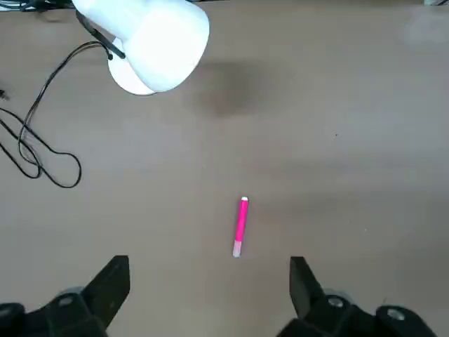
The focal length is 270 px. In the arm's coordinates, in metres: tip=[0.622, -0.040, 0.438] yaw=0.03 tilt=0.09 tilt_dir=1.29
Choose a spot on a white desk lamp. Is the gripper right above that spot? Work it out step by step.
White desk lamp: at (151, 42)
Going straight down, the gripper lands at: (219, 188)
Error right in the image ≈ -0.068 m
Error up in the image ≈ 0.185 m
Image right, in the arm's axes = (cos(yaw), sin(yaw)) = (cos(0.03), sin(0.03)) = (1.000, 0.030)
Image up, in the arm's axes = (-sin(yaw), cos(yaw)) = (-0.030, 1.000)
Move = error right * image right + error up * image up = -0.068 * (1.000, 0.030) + 0.185 * (-0.030, 1.000) = (-0.074, 0.183) m
Target = tip + move = (0.622, -0.040) + (-0.074, 0.183) = (0.548, 0.143) m
Length of the move = sqrt((-0.074)^2 + 0.183^2) = 0.197 m
Lined up (within 0.02 m)? 0.197 >= 0.02, so no
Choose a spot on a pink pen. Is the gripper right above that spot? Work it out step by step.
Pink pen: at (240, 226)
Going straight down, the gripper lands at: (219, 188)
Error right in the image ≈ 0.044 m
Error up in the image ≈ -0.083 m
Image right, in the arm's axes = (cos(yaw), sin(yaw)) = (cos(0.03), sin(0.03)) = (1.000, 0.030)
Image up, in the arm's axes = (-sin(yaw), cos(yaw)) = (-0.030, 1.000)
Move = error right * image right + error up * image up = 0.044 * (1.000, 0.030) + (-0.083) * (-0.030, 1.000) = (0.046, -0.082) m
Target = tip + move = (0.622, -0.040) + (0.046, -0.082) = (0.668, -0.122) m
Length of the move = sqrt(0.046^2 + (-0.082)^2) = 0.094 m
Lined up (within 0.02 m)? 0.094 >= 0.02, so no
